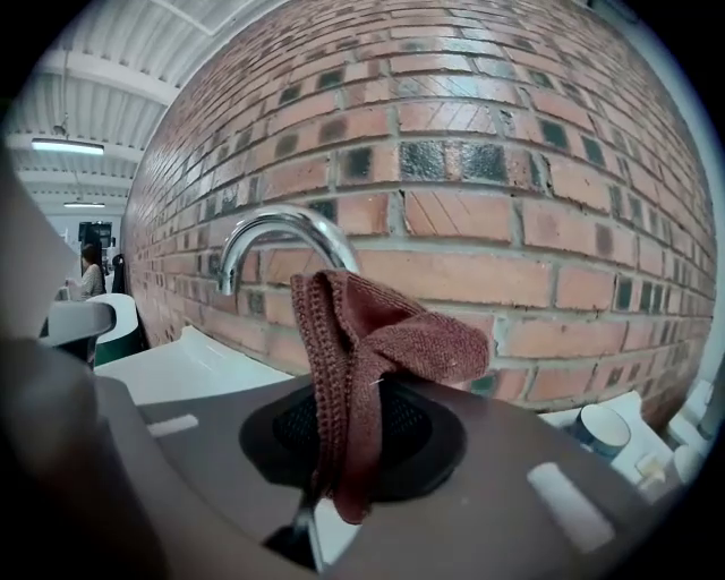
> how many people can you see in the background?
there's one person, off at the left.
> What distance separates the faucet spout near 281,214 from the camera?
about 10.7 centimeters
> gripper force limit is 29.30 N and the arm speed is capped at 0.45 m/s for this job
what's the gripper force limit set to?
29.30 N
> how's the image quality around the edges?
dark corners and strong fisheye distortion, blurry at the lower left
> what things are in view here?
brick wall, curved chrome faucet, reddish-brown cloth, white counter, a cup, ceiling lights, a person
